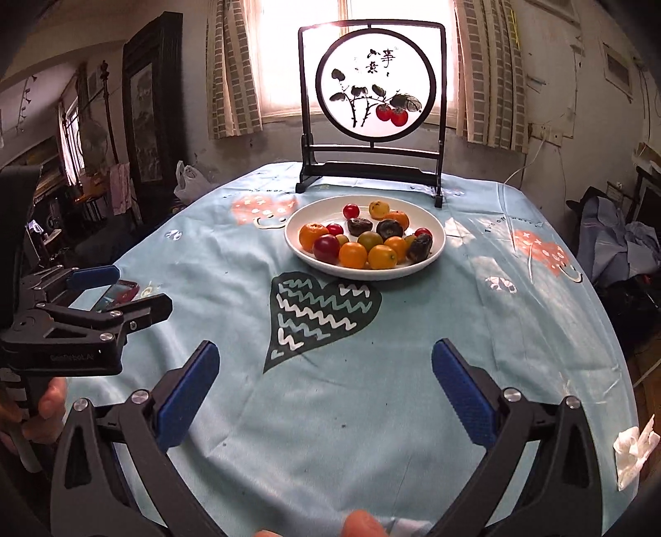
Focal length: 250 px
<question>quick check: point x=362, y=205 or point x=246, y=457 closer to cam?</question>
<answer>Point x=246, y=457</answer>
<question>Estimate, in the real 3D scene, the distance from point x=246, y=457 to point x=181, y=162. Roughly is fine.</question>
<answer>1.45 metres</answer>
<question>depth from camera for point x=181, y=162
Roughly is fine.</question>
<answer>1.16 metres</answer>
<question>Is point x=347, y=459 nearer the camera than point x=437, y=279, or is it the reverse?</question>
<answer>Point x=347, y=459</answer>
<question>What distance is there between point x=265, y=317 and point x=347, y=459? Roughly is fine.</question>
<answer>0.19 metres</answer>
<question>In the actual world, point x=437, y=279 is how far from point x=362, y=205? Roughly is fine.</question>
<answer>0.23 metres</answer>
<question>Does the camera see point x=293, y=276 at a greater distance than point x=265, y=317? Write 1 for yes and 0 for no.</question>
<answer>1</answer>
